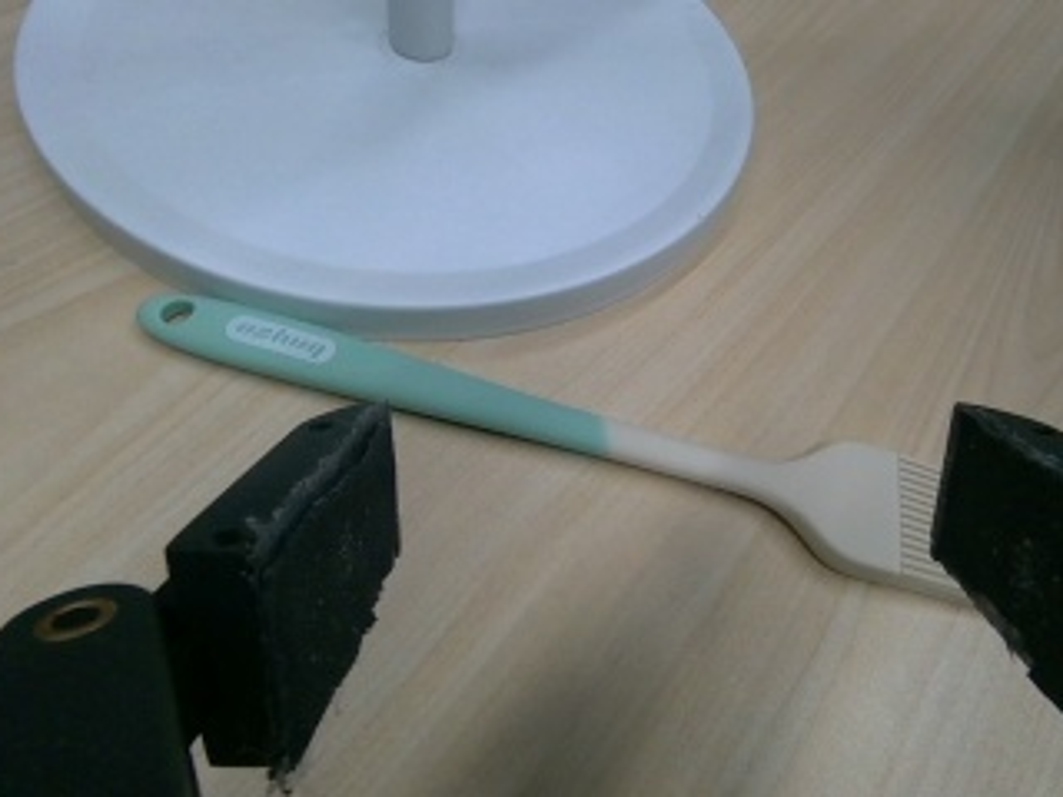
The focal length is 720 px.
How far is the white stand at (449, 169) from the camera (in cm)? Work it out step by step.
Real span ≈ 17.7 cm
Edge pixels: (51, 169), (739, 169)
Span in pixels = 739 - 51 = 688 px
Depth = focal length * real span / span in pixels = 720 * 17.7 / 688 = 18.5 cm
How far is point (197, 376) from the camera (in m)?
0.159
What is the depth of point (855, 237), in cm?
22.2
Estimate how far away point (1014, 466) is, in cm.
8.1
